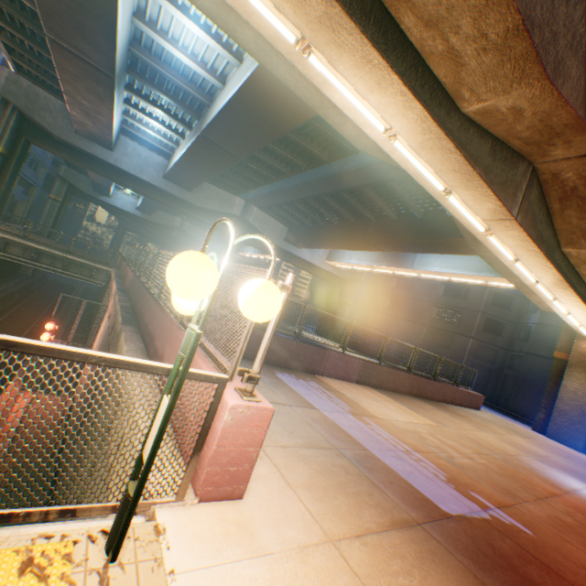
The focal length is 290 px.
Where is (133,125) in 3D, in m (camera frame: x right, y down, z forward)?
(-10.16, -10.62, 18.62)

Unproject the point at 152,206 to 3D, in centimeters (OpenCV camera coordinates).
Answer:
(-1730, -1065, 3606)

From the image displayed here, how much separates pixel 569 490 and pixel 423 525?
276 inches

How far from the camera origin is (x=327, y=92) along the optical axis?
5879 mm

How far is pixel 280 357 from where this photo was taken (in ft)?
30.7

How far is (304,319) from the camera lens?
10.1 meters

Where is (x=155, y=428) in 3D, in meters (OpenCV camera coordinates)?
(-0.94, 0.92, 2.00)

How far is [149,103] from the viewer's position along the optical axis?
14.4 m

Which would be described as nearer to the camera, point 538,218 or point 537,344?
point 538,218

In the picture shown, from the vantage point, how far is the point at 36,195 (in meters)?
39.9

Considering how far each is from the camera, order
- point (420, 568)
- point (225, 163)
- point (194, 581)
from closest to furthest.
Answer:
point (194, 581) < point (420, 568) < point (225, 163)

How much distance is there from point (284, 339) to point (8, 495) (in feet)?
30.8

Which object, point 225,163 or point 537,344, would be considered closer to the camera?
point 225,163

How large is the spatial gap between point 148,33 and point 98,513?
1333 cm

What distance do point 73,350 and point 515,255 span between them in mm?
12146

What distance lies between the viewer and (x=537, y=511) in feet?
17.3

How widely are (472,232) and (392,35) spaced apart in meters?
6.66

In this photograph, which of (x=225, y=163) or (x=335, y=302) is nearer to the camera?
(x=225, y=163)

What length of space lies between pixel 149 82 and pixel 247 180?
8.95m

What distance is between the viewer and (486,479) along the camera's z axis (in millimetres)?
5957

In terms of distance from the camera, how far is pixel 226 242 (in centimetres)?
4344

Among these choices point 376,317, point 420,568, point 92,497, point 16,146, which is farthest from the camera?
point 376,317

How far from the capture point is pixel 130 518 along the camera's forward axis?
188cm
